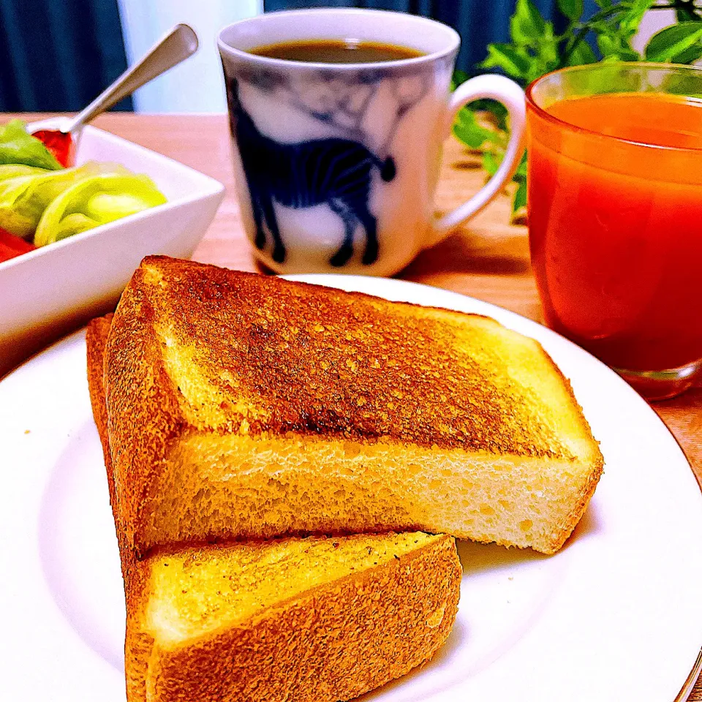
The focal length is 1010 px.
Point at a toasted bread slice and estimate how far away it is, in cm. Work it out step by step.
Location: (332, 417)
Edge pixels: (105, 381), (599, 454)
Size in the image = sqrt((599 - 105)**2 + (454 - 381)**2) = 499 px
Physical size ~ 13.3 cm
Depth = focal length * physical size / size in the image = 1010 * 13.3 / 499 = 26.9 cm
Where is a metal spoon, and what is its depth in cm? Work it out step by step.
Location: (140, 74)
Edge pixels: (61, 132), (194, 31)
Size in the image = sqrt((194 - 61)**2 + (132 - 31)**2) = 167 px
Physical size ~ 6.5 cm
Depth = focal length * physical size / size in the image = 1010 * 6.5 / 167 = 39.3 cm
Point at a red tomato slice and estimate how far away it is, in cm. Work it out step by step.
Location: (58, 145)
Edge pixels: (39, 129), (72, 159)
Size in the image = sqrt((72 - 39)**2 + (159 - 129)**2) = 45 px
Physical size ~ 1.7 cm
Depth = focal length * physical size / size in the image = 1010 * 1.7 / 45 = 38.2 cm
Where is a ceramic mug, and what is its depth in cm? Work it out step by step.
Location: (349, 139)
Edge pixels: (235, 161), (523, 108)
Size in the image = sqrt((523 - 235)**2 + (161 - 108)**2) = 293 px
Physical size ~ 9.9 cm
Depth = focal length * physical size / size in the image = 1010 * 9.9 / 293 = 34.1 cm
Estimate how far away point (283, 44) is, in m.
0.363
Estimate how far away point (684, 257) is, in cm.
29.9
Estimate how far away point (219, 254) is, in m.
0.387
